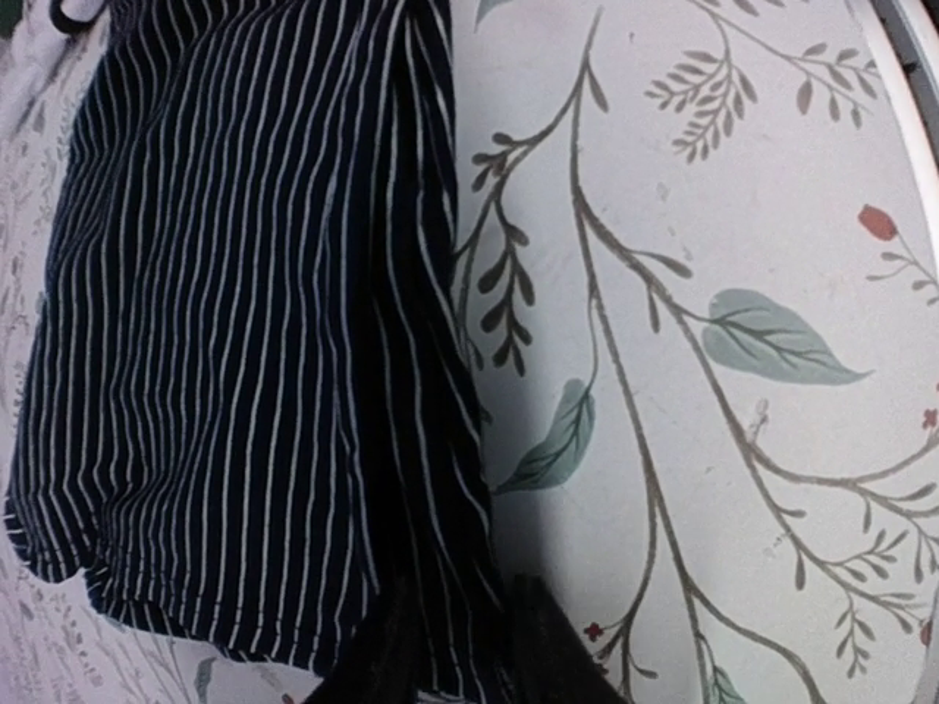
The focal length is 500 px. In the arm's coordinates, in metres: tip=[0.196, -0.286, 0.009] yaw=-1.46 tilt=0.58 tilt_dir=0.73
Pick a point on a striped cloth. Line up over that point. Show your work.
Striped cloth: at (250, 440)
Where the gripper would land: (469, 594)
Offset right in the picture ≈ -0.056 m
Offset up in the picture ≈ 0.028 m
Picture right, in the arm's axes = (cos(yaw), sin(yaw)) = (cos(-1.46), sin(-1.46)) = (0.111, -0.994)
Picture up, in the arm's axes = (-sin(yaw), cos(yaw)) = (0.994, 0.111)
Move = offset right × picture right + offset up × picture up = -0.056 × (0.111, -0.994) + 0.028 × (0.994, 0.111) = (0.022, 0.059) m
Target = tip + move = (0.196, -0.286) + (0.022, 0.059) = (0.218, -0.227) m
Length of the move = √(0.022² + 0.059²) = 0.063 m
Lined up before the move (within 0.02 m)? 0.063 ≥ 0.02, so no
